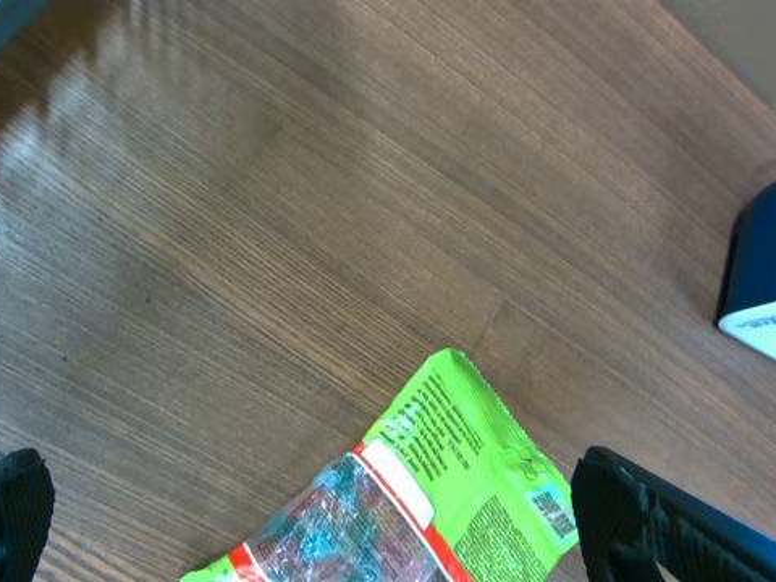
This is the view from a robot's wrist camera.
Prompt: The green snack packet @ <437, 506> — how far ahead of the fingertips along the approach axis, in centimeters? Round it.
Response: roughly 11 cm

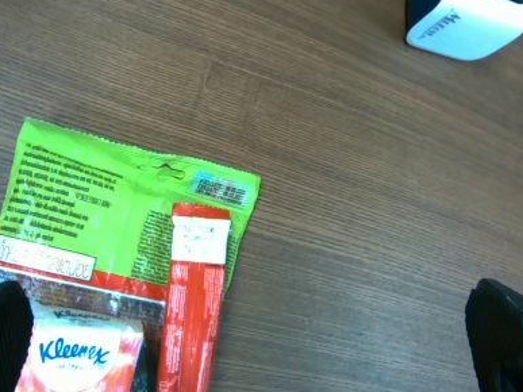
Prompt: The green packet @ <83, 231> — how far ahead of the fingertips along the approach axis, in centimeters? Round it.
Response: roughly 11 cm

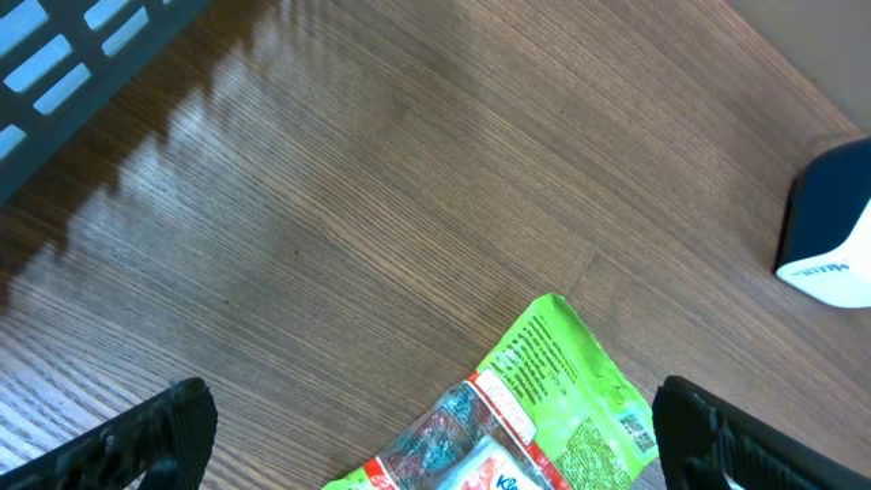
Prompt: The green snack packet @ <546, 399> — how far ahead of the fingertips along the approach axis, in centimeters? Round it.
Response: roughly 12 cm

